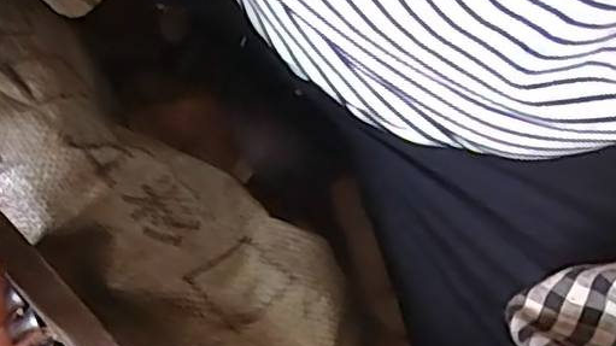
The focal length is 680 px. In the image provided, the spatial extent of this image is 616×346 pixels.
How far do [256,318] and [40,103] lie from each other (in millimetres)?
172

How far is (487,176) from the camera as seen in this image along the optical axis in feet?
1.28

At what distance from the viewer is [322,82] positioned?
39.2 cm

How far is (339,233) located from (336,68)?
0.26 metres

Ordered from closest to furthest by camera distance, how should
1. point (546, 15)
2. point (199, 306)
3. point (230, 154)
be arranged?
point (546, 15) < point (199, 306) < point (230, 154)

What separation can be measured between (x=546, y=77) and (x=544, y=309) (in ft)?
0.31

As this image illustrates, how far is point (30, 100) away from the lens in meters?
0.37

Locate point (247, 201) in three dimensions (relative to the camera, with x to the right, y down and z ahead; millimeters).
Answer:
(-35, 17, 385)

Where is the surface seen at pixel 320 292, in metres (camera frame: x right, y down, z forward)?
(0.006, 0.064, 0.363)

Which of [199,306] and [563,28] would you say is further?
[199,306]

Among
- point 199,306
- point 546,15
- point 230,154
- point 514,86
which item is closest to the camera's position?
point 546,15

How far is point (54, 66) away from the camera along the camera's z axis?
0.40 m

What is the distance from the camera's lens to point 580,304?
0.946 ft

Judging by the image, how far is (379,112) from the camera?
38.2cm

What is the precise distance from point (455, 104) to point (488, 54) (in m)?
0.04

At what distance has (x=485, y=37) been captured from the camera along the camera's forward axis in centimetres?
28.3

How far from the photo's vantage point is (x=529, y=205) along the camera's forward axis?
0.38 metres

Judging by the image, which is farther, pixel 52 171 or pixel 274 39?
pixel 274 39

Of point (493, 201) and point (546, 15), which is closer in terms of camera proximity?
point (546, 15)

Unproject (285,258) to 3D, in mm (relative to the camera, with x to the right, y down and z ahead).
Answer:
(-13, 47, 367)

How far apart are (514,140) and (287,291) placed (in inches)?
5.15

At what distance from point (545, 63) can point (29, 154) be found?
250 millimetres

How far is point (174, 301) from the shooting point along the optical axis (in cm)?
34.4
